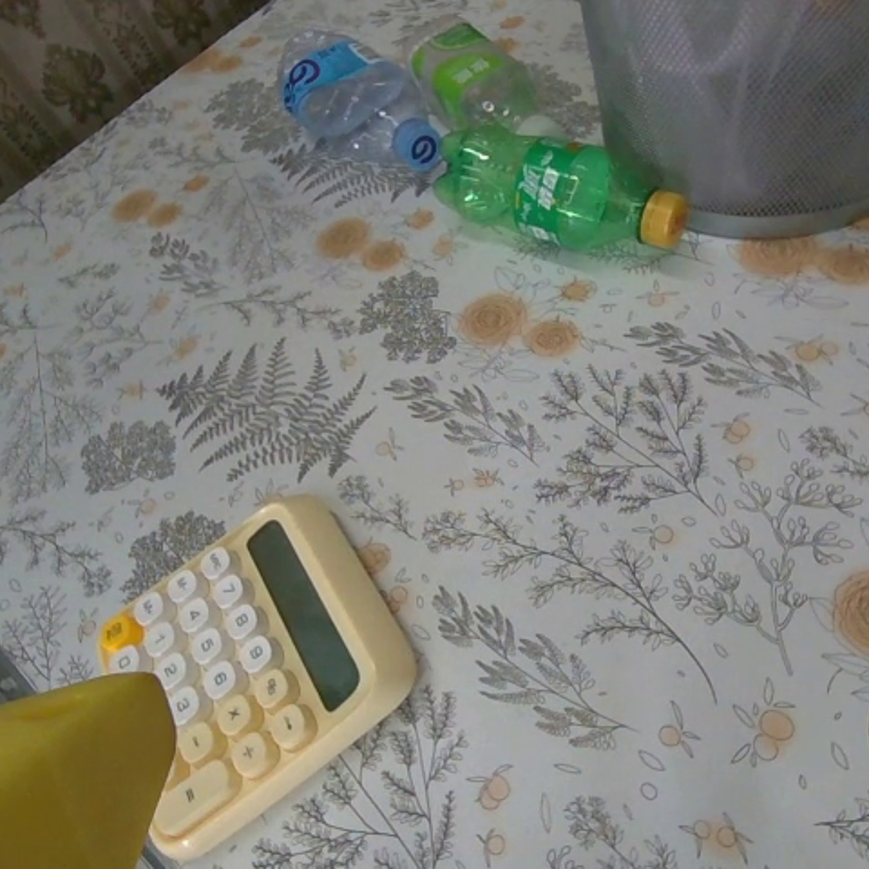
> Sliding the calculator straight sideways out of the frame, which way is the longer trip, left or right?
Right.
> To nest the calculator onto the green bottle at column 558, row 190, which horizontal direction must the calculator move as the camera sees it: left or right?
Right.
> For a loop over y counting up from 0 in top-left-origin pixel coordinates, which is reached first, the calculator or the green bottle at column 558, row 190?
The green bottle.
